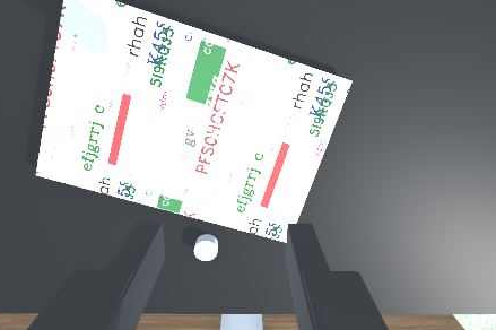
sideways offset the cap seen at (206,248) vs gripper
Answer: Approximately 2.8 cm left.
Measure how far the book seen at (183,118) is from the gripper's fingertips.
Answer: The gap is 12.9 cm.
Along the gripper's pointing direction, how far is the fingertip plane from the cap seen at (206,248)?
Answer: 11.3 cm forward.
